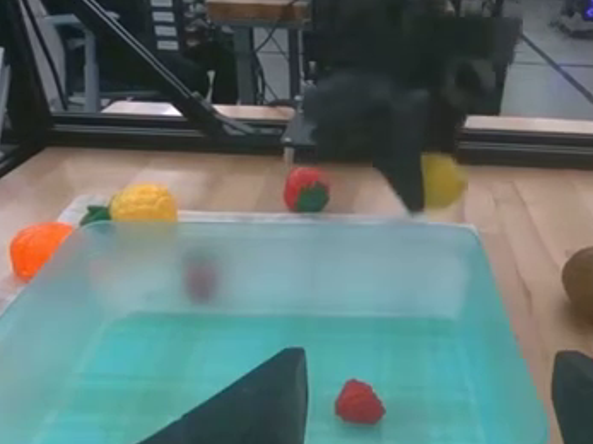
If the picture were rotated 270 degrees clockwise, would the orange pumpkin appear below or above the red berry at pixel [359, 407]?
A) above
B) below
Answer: B
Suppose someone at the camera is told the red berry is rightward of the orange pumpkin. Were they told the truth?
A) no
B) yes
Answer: B
